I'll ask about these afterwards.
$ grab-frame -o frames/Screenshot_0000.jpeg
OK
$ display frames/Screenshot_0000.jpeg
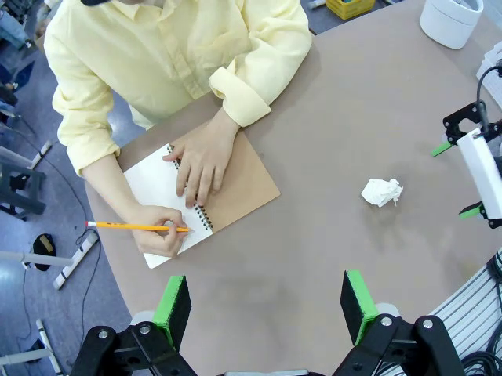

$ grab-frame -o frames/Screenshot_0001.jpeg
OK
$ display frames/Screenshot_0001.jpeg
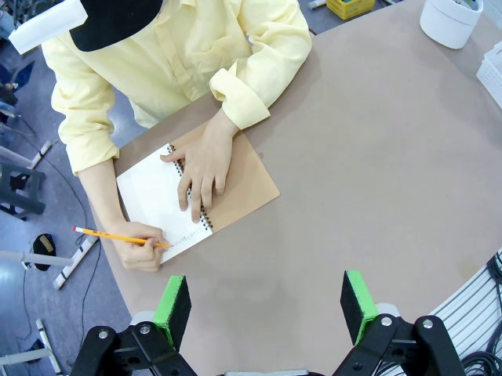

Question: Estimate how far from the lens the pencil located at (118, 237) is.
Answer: 46.1 cm.

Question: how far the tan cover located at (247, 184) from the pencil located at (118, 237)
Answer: 25.0 cm.

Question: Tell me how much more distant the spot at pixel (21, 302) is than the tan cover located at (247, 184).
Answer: 108.5 cm.

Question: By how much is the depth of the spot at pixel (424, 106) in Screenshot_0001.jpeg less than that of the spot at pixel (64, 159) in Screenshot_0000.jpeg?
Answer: 125.6 cm.

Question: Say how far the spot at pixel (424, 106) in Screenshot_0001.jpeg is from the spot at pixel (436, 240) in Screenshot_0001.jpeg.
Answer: 26.5 cm.

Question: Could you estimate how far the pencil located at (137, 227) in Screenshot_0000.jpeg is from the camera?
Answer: 45.8 cm.

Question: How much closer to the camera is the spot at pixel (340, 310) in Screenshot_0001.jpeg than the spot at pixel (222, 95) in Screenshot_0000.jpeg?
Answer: 6.5 cm.

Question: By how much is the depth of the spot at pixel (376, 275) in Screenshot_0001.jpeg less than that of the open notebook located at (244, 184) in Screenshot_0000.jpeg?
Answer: 8.0 cm.

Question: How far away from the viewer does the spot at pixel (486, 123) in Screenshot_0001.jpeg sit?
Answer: 44.3 cm.

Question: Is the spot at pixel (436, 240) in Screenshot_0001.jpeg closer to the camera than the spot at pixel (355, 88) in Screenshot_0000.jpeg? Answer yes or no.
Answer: Yes.

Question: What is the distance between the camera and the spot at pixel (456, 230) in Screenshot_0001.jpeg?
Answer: 41.6 cm.

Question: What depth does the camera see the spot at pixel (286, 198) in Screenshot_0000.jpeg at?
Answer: 49.1 cm.

